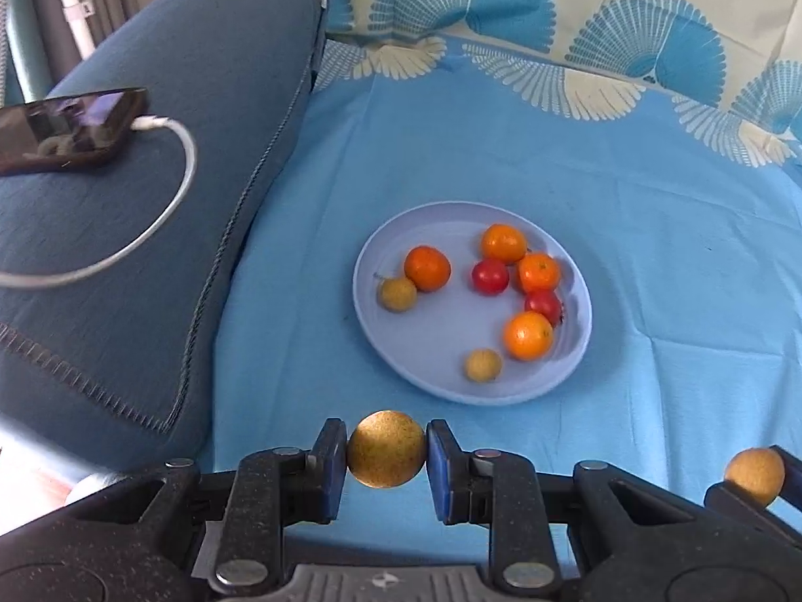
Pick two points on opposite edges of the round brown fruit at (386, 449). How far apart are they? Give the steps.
Physical size ≈ 2.2 cm
Opposite edges: (386, 410), (386, 488)
Size in pixels = 488 − 410 = 78 px
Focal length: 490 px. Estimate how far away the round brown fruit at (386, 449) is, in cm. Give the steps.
Distance from the camera = focal length × physical size ÷ size in pixels = 490 × 2.2 ÷ 78 = 13.8 cm
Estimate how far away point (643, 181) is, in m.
0.50
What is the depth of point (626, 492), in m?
0.08
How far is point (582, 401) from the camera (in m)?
0.35
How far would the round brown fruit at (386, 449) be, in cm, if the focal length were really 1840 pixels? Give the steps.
Distance from the camera = focal length × physical size ÷ size in pixels = 1840 × 2.2 ÷ 78 = 51.9 cm
